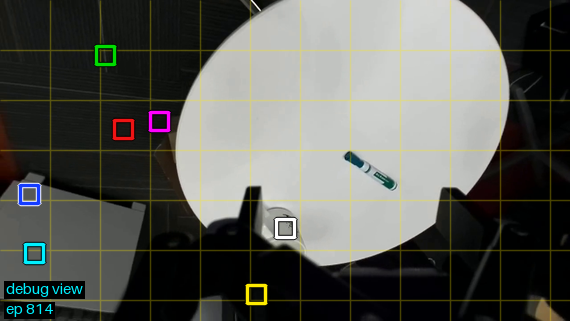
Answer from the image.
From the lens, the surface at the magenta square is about 1219 mm away.
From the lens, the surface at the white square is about 582 mm away.
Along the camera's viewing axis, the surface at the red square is 1210 mm out.
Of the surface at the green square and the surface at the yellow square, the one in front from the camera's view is the surface at the yellow square.
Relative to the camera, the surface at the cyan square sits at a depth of 1019 mm.
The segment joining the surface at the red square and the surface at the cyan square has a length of 482 mm.
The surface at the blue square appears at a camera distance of 1156 mm.
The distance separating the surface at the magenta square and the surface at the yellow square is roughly 1231 mm.
